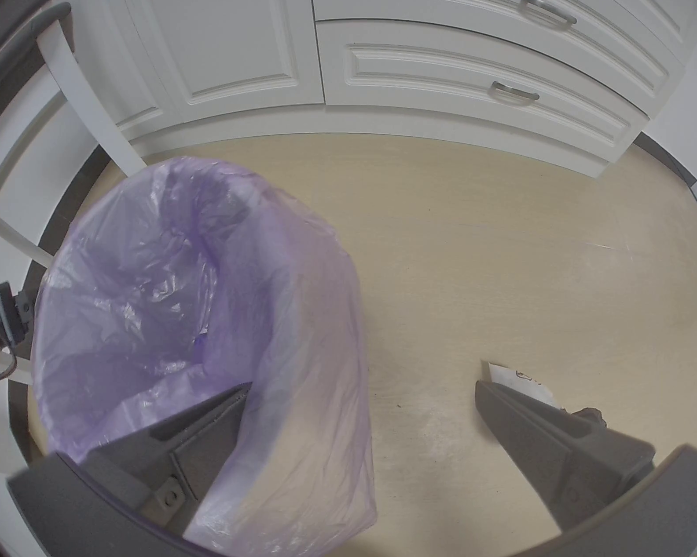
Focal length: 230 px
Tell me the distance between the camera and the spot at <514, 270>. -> roughly 33.9 centimetres
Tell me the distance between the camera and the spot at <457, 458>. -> roughly 24.3 centimetres
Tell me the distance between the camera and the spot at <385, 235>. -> roughly 38.4 centimetres
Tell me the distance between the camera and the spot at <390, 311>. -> roughly 33.4 centimetres
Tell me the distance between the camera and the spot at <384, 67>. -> roughly 33.5 centimetres
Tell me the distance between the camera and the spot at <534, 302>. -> roughly 31.3 centimetres
